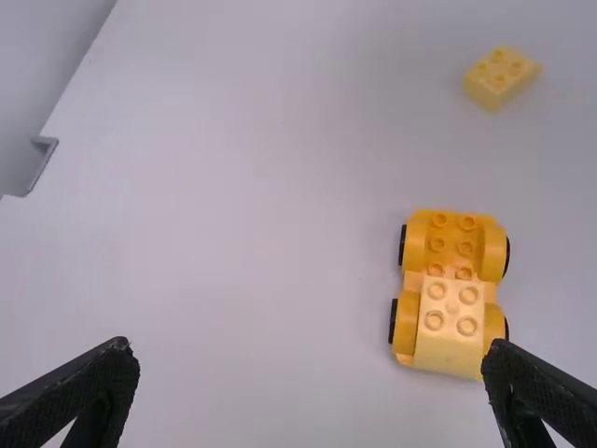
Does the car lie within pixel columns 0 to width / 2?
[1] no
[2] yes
1
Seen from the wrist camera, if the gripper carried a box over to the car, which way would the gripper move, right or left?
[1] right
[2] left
1
